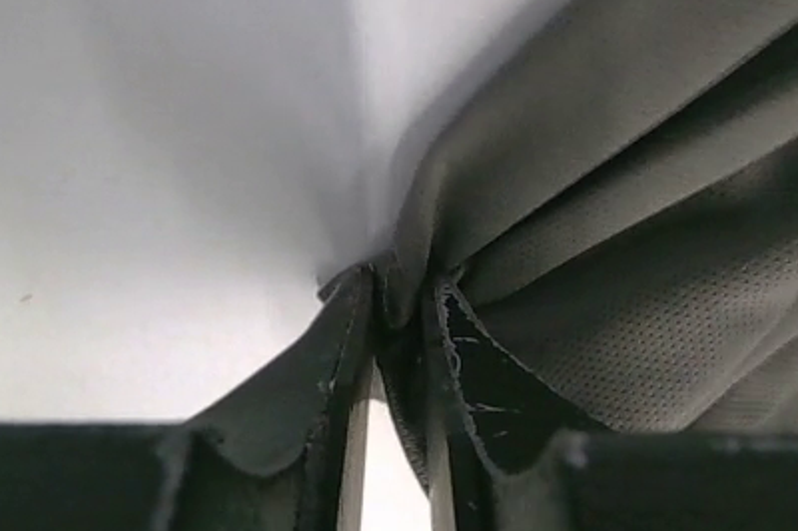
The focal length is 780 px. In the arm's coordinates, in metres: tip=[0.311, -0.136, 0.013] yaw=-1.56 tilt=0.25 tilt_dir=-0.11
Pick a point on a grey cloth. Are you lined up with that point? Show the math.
Grey cloth: at (757, 172)
Where the gripper would land: (394, 290)
Offset right in the image ≈ 0.063 m
Offset up in the image ≈ 0.026 m
Image right, in the arm's axes = (cos(yaw), sin(yaw)) = (cos(-1.56), sin(-1.56)) = (0.011, -1.000)
Image up, in the arm's axes = (-sin(yaw), cos(yaw)) = (1.000, 0.011)
Move = offset right × image right + offset up × image up = 0.063 × (0.011, -1.000) + 0.026 × (1.000, 0.011) = (0.027, -0.063) m
New position = tip + move = (0.311, -0.136) + (0.027, -0.063) = (0.338, -0.199) m
Distance to move = √(0.027² + (-0.063)²) = 0.069 m
Lined up (within 0.02 m)? 0.069 ≥ 0.02, so no
